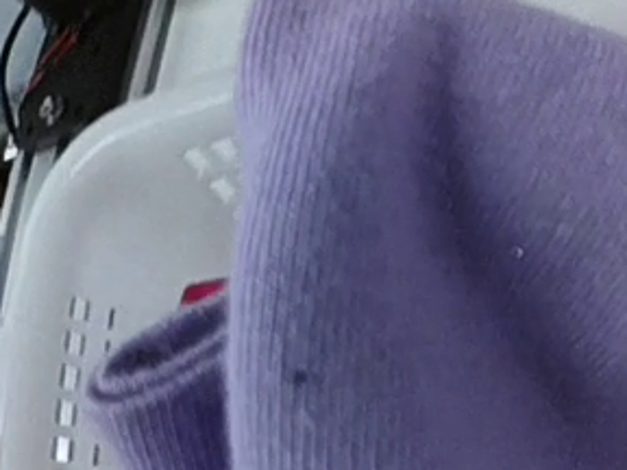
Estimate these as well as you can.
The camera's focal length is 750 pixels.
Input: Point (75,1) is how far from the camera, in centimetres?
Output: 39.3 cm
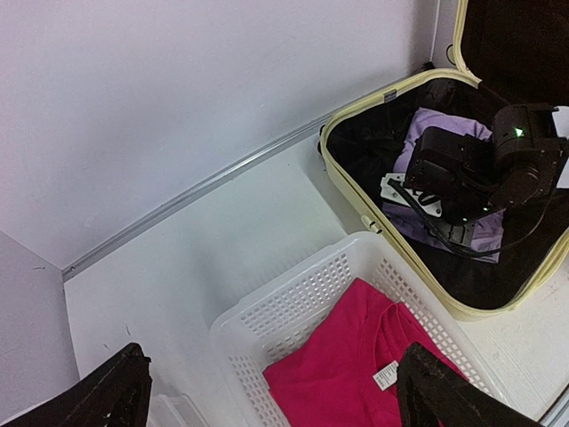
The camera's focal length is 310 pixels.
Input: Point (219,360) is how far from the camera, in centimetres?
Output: 34.0 cm
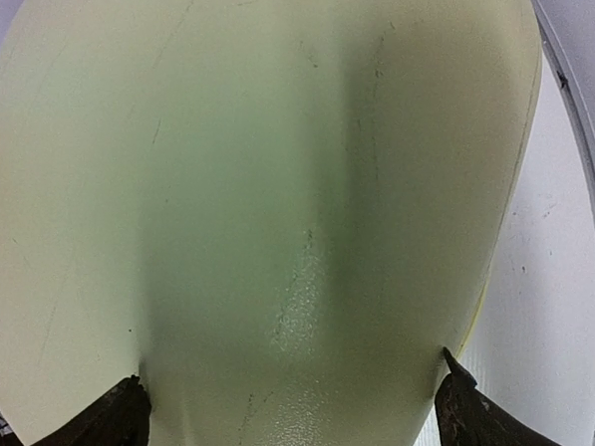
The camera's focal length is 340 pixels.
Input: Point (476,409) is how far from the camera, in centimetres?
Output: 7.0 cm
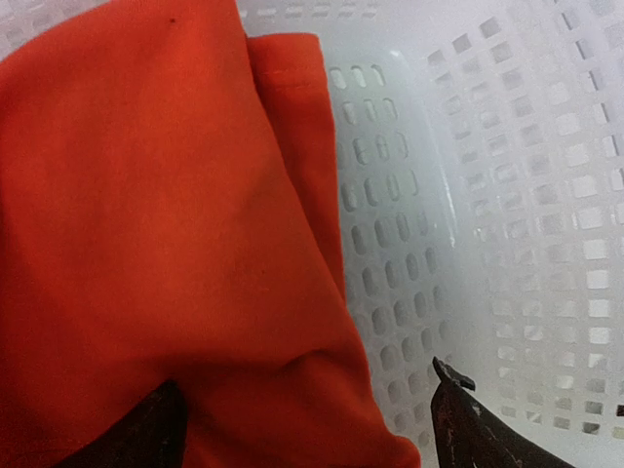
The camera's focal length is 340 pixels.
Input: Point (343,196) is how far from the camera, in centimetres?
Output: 12.3 cm
